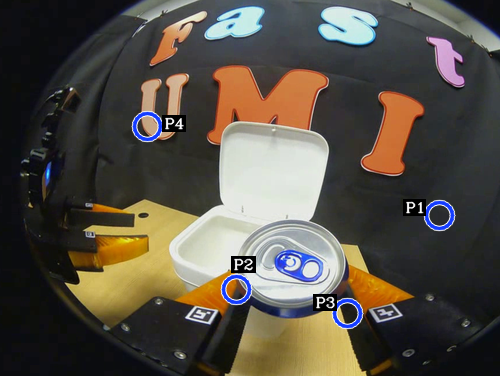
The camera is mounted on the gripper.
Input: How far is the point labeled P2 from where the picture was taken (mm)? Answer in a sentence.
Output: Along the camera's viewing axis, the point labeled P2 is 107 millimetres out.
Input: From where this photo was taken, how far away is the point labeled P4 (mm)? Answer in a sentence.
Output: The point labeled P4 sits 632 millimetres from the camera.
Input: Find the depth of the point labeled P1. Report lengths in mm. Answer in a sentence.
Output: The point labeled P1 is at a depth of 378 millimetres.
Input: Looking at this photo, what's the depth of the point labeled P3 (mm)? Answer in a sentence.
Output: The z-distance from the camera to the point labeled P3 is 73 millimetres.
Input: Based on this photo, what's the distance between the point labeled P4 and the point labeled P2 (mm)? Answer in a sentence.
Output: The distance of the point labeled P4 from the point labeled P2 is about 756 millimetres.
